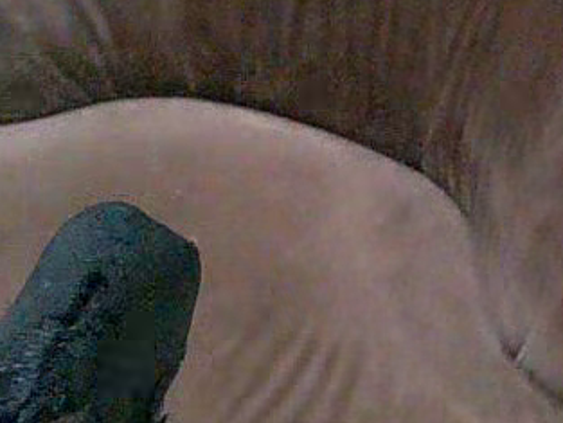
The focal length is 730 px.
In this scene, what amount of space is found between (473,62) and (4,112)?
493 millimetres

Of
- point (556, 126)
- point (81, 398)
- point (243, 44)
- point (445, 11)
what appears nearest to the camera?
point (81, 398)

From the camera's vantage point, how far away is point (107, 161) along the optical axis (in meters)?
0.720

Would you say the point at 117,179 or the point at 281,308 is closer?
the point at 281,308

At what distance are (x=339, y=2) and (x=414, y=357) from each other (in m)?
0.360

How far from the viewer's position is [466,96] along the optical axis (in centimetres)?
62.3

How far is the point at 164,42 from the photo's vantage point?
82.1 centimetres

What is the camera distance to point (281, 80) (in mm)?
778

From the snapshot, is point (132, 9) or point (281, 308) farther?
point (132, 9)

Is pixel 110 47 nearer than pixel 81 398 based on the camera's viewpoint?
No

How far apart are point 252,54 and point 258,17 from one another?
4.1 cm

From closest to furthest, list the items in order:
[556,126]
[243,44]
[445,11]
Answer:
[556,126] → [445,11] → [243,44]

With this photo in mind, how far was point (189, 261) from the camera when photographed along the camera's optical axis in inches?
3.97

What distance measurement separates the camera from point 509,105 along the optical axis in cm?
54.6

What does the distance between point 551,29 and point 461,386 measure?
267 millimetres

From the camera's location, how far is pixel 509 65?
557 mm

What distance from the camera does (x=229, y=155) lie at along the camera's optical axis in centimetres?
73.2

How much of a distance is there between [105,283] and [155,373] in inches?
0.59

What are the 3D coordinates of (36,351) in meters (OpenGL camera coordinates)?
(-0.022, -0.013, -0.070)

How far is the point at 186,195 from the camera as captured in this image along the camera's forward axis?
672 mm

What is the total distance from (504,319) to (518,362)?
3.3cm

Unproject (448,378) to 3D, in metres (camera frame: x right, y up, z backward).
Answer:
(0.119, -0.119, -0.513)

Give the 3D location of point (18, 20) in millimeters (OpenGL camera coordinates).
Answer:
(-264, 194, -780)
